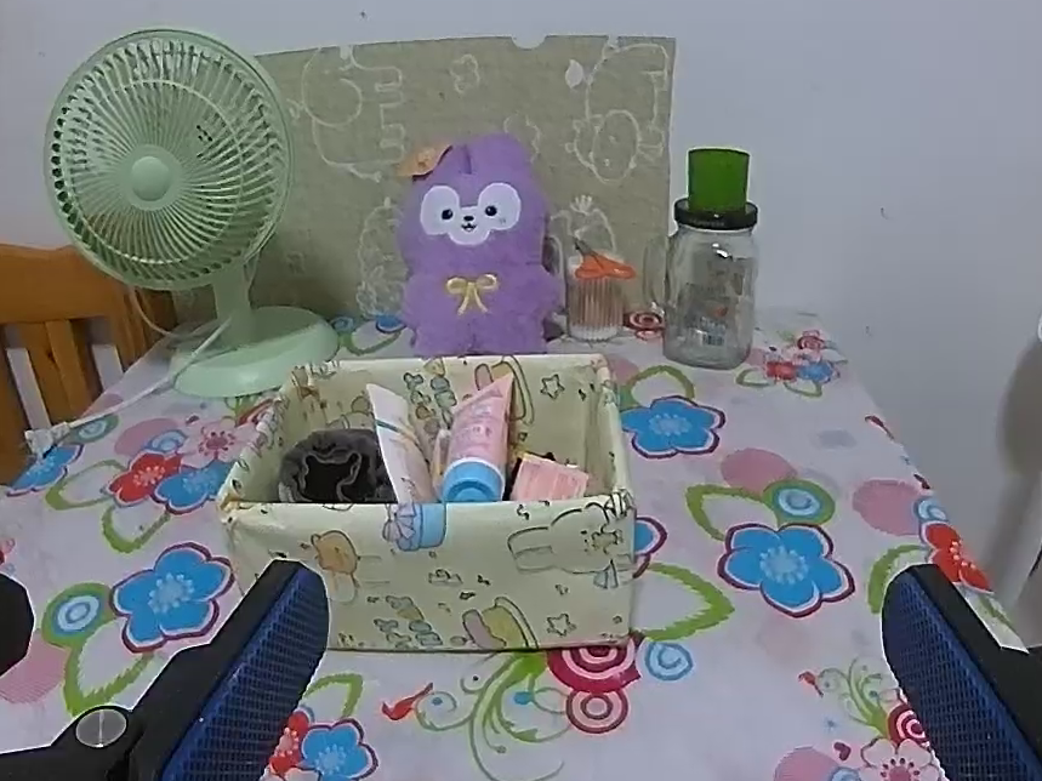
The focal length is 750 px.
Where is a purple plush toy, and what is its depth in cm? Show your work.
Position in the image: (484, 294)
Endpoints: (401, 252), (544, 240)
Apparent size = sqrt((544 - 401)^2 + (252 - 240)^2) = 144 px
True size ≈ 13.1 cm
Depth = focal length * true size / apparent size = 750 * 13.1 / 144 = 68.2 cm
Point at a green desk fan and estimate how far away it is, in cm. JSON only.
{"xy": [168, 129], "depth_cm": 47.1}
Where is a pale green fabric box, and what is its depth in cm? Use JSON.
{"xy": [545, 573], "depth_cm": 33.7}
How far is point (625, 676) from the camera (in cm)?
35.2
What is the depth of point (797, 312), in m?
0.785
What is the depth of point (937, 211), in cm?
74.8
